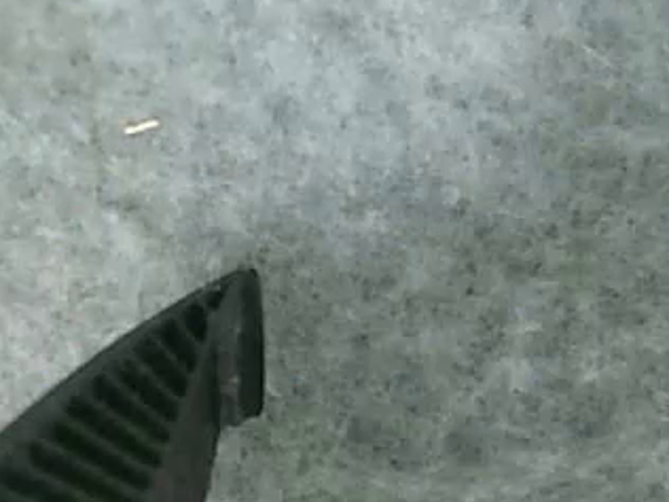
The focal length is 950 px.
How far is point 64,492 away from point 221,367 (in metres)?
0.026

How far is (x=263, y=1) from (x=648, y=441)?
0.083 m

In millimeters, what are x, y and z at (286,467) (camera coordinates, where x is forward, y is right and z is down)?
(131, -6, 29)

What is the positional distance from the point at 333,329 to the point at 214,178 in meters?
0.026

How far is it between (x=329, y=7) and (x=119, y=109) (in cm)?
3.0

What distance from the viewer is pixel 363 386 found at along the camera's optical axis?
132mm

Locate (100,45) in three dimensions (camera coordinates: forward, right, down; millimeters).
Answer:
(120, -30, -26)

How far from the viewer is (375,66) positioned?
12.6 centimetres

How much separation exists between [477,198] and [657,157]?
27mm

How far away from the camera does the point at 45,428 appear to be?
0.094 metres

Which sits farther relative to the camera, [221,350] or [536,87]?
[536,87]

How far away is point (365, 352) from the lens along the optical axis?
0.131m

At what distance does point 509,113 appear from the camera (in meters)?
0.130

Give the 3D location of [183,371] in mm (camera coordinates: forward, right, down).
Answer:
(105, -16, 13)

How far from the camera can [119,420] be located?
0.096 metres

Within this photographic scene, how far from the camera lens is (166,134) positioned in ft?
0.404

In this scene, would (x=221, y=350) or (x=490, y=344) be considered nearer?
(x=221, y=350)

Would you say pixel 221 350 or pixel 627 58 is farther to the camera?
pixel 627 58

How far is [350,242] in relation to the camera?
0.423 feet

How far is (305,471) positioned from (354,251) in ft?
0.099

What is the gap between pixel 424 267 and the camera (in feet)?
0.430
